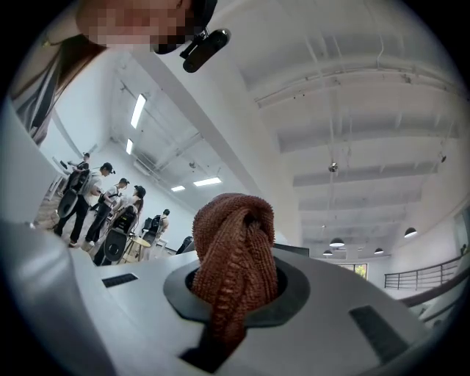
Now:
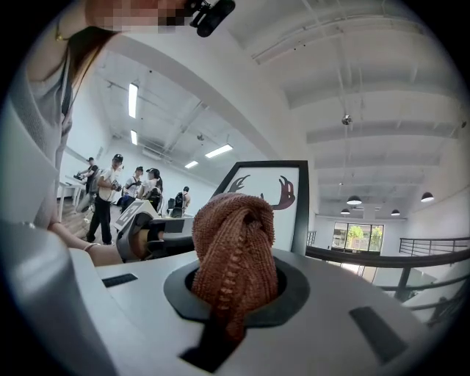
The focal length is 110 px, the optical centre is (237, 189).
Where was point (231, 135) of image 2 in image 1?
[222, 169]
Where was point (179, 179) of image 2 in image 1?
[162, 200]
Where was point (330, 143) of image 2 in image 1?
[315, 187]
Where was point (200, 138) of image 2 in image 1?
[191, 165]
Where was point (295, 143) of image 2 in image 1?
[282, 186]
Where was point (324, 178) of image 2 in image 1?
[307, 221]
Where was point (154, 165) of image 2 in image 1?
[141, 180]
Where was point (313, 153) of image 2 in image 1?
[298, 196]
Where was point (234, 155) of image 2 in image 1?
[221, 188]
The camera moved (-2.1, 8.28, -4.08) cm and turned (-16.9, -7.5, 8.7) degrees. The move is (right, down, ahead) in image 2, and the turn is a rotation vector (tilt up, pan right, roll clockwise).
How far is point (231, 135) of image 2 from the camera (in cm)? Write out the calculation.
In image 1: (222, 169)
Lens distortion: small
Without the rotation = (222, 169) rotated by (16.9, 7.5, -8.7) degrees = (230, 135)
Shift in x = 230 - 231 = -1 px, too small to triangulate
Depth ≈ 385.0 cm
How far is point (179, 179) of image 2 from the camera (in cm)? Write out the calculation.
In image 1: (162, 200)
Lens distortion: too large to triangulate
Depth ≈ 673.1 cm
